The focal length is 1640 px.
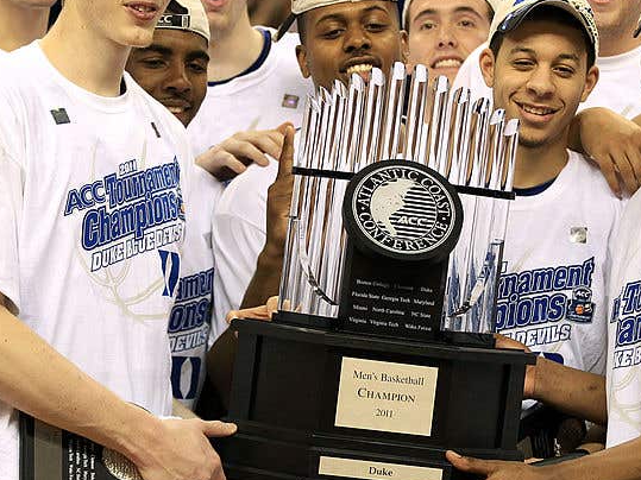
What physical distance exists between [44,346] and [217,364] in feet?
3.10

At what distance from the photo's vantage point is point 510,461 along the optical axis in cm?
402

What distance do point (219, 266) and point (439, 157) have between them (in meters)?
1.30

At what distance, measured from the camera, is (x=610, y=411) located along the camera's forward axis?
4288 millimetres

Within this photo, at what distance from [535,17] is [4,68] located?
1.49 metres

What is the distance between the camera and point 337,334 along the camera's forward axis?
3890mm

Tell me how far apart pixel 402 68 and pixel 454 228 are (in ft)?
1.41

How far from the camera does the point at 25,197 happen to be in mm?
3996

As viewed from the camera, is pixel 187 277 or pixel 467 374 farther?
pixel 187 277

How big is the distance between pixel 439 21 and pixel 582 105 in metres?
0.73

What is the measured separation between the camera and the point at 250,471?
13.2 ft

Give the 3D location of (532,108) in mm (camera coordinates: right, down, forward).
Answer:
(587, -364, 4532)

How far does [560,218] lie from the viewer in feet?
15.2

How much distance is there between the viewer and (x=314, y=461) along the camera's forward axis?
12.9ft

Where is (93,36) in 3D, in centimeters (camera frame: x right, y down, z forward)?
(-57, -51, 415)

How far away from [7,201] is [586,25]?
1.69 meters

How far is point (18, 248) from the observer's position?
397 centimetres

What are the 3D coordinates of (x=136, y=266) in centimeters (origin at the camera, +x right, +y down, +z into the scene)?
(-47, 7, 418)

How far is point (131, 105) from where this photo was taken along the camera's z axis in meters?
4.26

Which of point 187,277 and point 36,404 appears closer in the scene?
point 36,404
